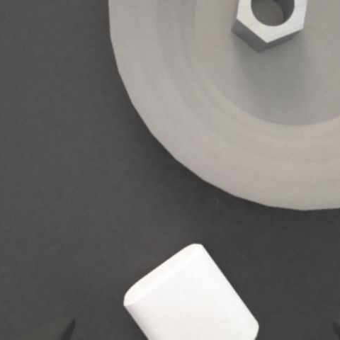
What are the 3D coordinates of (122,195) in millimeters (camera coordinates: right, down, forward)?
(-21, 11, 159)

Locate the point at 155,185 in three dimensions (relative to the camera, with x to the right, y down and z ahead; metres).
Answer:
(-0.006, 0.007, 0.159)

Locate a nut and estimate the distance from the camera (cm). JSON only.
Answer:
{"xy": [265, 34], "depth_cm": 14.1}

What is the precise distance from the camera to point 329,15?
0.508 ft

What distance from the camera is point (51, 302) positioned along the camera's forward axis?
16.0cm

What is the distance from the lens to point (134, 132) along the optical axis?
0.521 ft

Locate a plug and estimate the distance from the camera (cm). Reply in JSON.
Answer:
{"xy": [189, 302], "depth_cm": 13.9}

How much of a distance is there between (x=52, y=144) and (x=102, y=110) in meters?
0.026

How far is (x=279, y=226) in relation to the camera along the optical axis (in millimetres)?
160

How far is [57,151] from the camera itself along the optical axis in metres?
0.159

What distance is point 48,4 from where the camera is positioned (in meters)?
0.158

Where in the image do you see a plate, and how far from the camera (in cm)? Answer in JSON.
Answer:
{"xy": [269, 101], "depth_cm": 15.5}

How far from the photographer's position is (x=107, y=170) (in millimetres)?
159

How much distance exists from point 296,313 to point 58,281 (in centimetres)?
10.5

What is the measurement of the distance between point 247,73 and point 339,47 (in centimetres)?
4.0

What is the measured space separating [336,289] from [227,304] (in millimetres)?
54

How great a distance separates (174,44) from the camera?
0.149 metres
